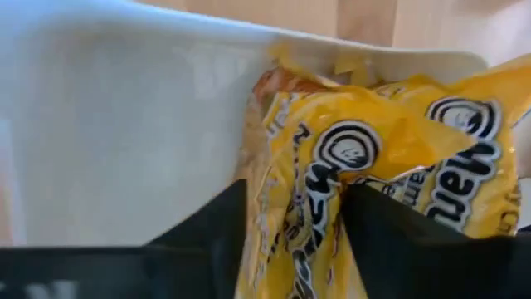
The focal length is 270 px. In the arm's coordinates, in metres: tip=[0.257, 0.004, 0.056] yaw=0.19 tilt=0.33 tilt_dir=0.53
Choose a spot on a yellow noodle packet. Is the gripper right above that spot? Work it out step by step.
Yellow noodle packet: pixel (364, 173)
Going straight down, the gripper lands at: (291, 195)
Error right in the picture ≈ 0.015 m
Error up in the picture ≈ 0.016 m
Picture right, in the arm's axes = (cos(yaw), sin(yaw)) = (cos(0.19), sin(0.19)) = (0.982, 0.189)
Picture up, in the arm's axes = (-sin(yaw), cos(yaw)) = (-0.189, 0.982)
Move = error right × picture right + error up × picture up = 0.015 × (0.982, 0.189) + 0.016 × (-0.189, 0.982) = (0.012, 0.019) m
Target = tip + move = (0.257, 0.004) + (0.012, 0.019) = (0.269, 0.023) m
Distance to move = √(0.012² + 0.019²) = 0.022 m
Lined up (within 0.02 m)? 0.022 ≥ 0.02, so no
